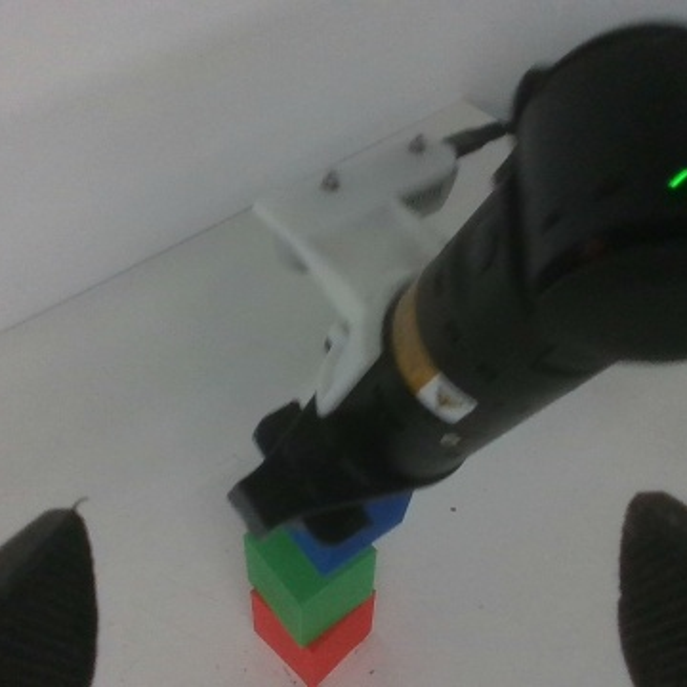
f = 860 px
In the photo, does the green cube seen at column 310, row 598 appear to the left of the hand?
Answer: Yes.
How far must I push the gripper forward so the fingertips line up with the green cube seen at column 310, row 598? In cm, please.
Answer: Roughly 24.5 cm.
